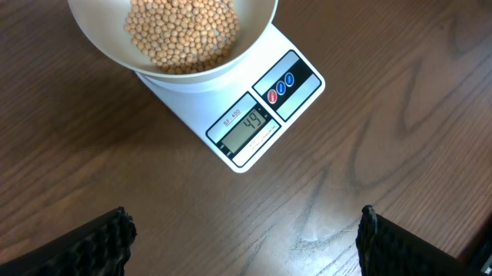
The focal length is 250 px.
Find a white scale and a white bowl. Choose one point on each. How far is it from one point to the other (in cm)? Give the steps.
White scale: pixel (240, 116), depth ≈ 27.3 cm
White bowl: pixel (100, 14), depth ≈ 21.8 cm
Difference in the image plane ≈ 14.8 cm
Depth difference = 27.3 - 21.8 = 5.5 cm
Straight-line distance = √(difference in the image plane² + depth difference²) = √(14.8² + 5.5²) = 15.8 cm
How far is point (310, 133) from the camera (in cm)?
30.0
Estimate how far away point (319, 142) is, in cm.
30.0
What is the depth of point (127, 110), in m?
0.28
